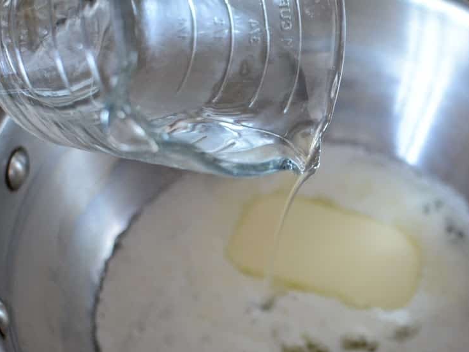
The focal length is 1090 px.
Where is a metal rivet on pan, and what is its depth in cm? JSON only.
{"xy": [17, 168], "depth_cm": 35.2}
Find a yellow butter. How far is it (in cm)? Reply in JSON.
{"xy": [327, 252], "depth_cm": 39.5}
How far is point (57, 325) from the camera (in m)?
0.361
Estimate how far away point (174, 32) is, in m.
0.331
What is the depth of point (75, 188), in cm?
38.2
